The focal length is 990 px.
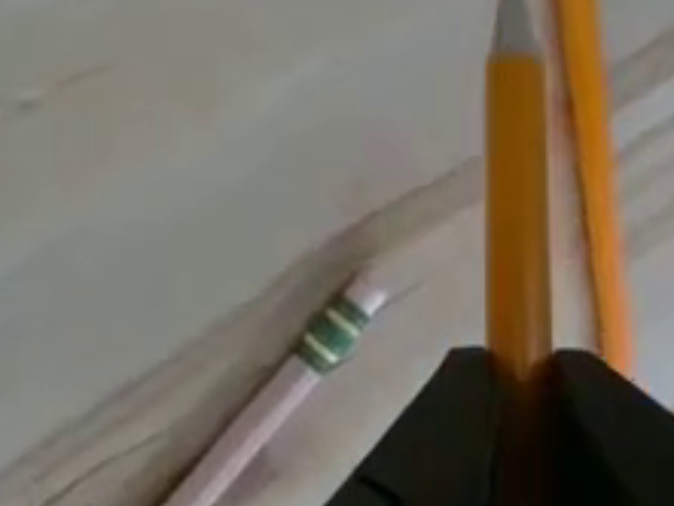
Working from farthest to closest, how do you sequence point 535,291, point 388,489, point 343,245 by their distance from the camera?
point 343,245 > point 535,291 > point 388,489

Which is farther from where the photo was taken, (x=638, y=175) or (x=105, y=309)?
(x=638, y=175)

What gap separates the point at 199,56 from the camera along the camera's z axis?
165 mm

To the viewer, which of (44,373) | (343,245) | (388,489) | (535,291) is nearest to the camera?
(388,489)

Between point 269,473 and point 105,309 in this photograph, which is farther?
point 269,473

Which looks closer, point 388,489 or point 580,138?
point 388,489

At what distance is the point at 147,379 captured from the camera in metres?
0.179

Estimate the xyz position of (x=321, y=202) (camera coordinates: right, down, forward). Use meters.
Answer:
(-0.002, -0.009, 0.185)

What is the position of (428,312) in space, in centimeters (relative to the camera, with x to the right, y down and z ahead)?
(1.9, 1.2, 20.5)

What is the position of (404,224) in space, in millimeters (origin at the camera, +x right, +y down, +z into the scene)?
(14, -6, 196)

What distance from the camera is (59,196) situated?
6.35 inches

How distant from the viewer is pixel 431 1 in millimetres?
182

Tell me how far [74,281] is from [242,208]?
0.031 m

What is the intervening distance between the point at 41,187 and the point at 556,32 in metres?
0.105

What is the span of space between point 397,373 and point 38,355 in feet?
0.240

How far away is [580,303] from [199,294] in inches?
3.71

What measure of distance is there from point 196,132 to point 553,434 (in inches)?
3.86

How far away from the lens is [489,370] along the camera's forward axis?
10.0cm

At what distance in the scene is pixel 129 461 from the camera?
0.183 metres

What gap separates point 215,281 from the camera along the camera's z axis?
17.9cm

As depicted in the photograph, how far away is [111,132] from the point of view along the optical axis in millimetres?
162

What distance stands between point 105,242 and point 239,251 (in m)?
0.024

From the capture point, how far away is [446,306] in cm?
20.7
